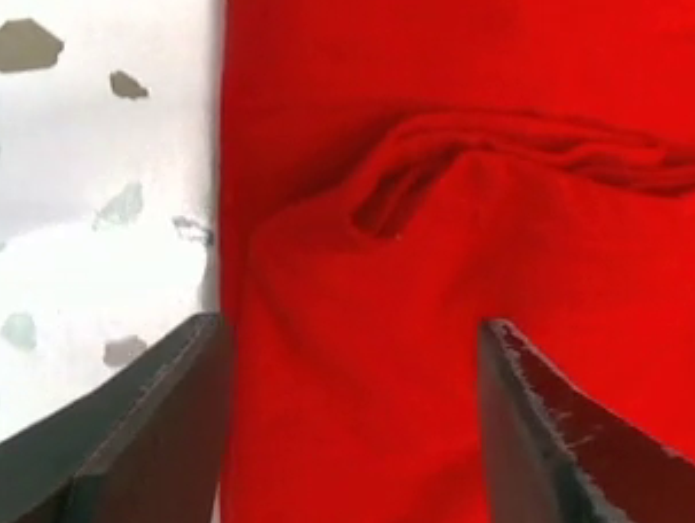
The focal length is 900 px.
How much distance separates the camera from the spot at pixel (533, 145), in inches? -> 9.4
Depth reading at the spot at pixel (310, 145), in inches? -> 8.3
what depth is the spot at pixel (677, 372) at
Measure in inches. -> 11.6
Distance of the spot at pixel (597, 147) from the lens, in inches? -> 9.6
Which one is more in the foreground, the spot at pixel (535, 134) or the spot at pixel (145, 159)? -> spot at pixel (145, 159)
